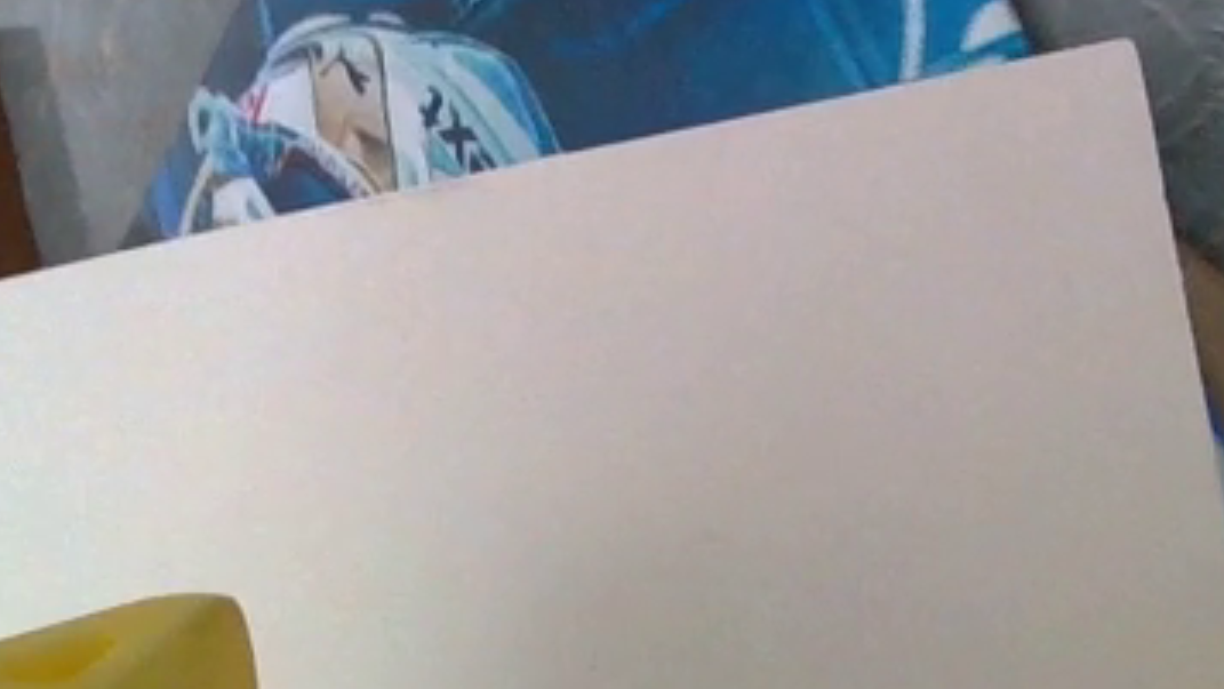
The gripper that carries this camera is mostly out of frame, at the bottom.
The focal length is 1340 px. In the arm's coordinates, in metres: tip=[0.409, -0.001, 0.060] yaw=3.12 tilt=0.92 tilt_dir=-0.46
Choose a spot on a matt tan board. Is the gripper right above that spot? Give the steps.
Matt tan board: pixel (783, 426)
Going straight down, the gripper lands at: (1044, 547)
Gap right in the image: about -0.025 m
Gap up in the image: about 0.005 m
Image right, in the arm's axes = (cos(yaw), sin(yaw)) = (cos(3.12), sin(3.12)) = (-1.000, 0.022)
Image up, in the arm's axes = (-sin(yaw), cos(yaw)) = (-0.022, -1.000)
Move = gap right * image right + gap up * image up = -0.025 * (-1.000, 0.022) + 0.005 * (-0.022, -1.000) = (0.025, -0.006) m
Target = tip + move = (0.409, -0.001) + (0.025, -0.006) = (0.434, -0.007) m
Distance to move = sqrt(0.025^2 + (-0.006)^2) = 0.026 m
Lined up (within 0.02 m)? 0.026 >= 0.02, so no
